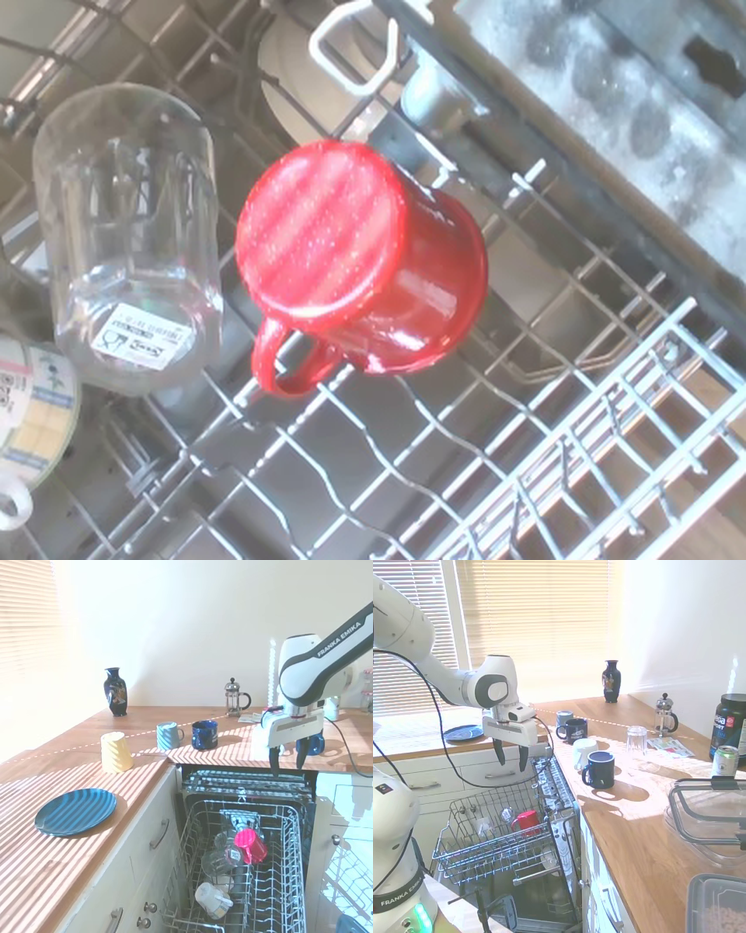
Input: Please compare point (40, 297) and the glossy red mug near (357, 276) and say which is nearer to the camera.
Output: The glossy red mug near (357, 276)
Input: Need the closer of point (171, 323) and point (23, 323) to the camera.
Output: Point (171, 323)
Input: Distance of point (610, 257) from the lens? Measure in millimetres.
Output: 497 millimeters
Input: Who's closer to the camera, point (349, 384) or point (348, 150)?
Output: Point (348, 150)
Input: Distance between the glossy red mug near (357, 276) and point (349, 384) please
Measure in millimetres.
Output: 151 millimeters
